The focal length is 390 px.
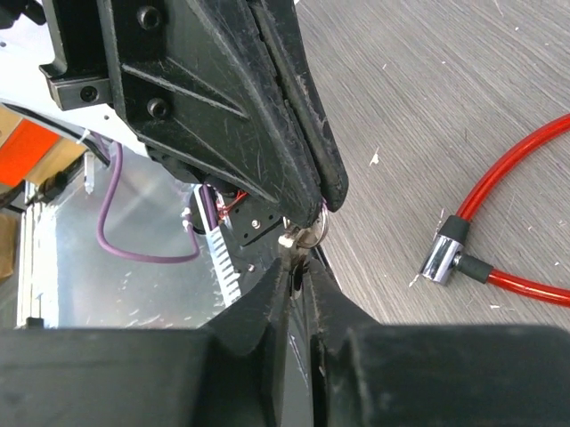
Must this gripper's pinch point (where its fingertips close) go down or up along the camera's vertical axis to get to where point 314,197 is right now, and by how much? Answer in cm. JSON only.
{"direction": "up", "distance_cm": 2.5}

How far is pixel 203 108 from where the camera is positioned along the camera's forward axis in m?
0.13

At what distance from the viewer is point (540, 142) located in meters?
0.32

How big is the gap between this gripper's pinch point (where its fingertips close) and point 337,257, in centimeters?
26.0

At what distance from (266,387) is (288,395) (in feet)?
1.15

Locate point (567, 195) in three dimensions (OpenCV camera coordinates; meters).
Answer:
(0.231, -0.015, 0.301)

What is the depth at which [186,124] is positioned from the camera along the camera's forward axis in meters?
0.14

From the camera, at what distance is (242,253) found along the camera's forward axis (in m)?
0.47

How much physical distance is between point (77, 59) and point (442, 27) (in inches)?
16.32

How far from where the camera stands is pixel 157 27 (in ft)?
0.40

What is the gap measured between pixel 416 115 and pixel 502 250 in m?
0.17

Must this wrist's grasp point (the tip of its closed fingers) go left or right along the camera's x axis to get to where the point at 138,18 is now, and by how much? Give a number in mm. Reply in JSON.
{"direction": "left", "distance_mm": 48}

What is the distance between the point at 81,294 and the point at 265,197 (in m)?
0.63

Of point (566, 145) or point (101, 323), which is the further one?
point (101, 323)

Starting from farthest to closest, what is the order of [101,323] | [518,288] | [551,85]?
[101,323]
[551,85]
[518,288]

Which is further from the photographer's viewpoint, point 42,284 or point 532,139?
point 42,284

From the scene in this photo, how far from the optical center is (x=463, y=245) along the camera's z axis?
1.064 feet

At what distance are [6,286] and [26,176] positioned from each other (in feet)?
8.05

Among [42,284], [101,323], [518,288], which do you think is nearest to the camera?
[518,288]

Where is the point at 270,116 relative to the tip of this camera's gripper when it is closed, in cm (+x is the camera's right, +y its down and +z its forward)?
(-0.8, -4.7, -4.2)

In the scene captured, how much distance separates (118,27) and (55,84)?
3.0 cm

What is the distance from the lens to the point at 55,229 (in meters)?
0.76

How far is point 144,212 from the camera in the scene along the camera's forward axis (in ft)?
2.03

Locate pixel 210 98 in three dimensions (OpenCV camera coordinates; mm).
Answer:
(-23, -35, 119)

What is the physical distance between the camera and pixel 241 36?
0.10 m

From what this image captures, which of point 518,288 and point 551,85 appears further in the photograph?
point 551,85

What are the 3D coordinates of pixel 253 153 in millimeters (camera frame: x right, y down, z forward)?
(-9, -18, 118)
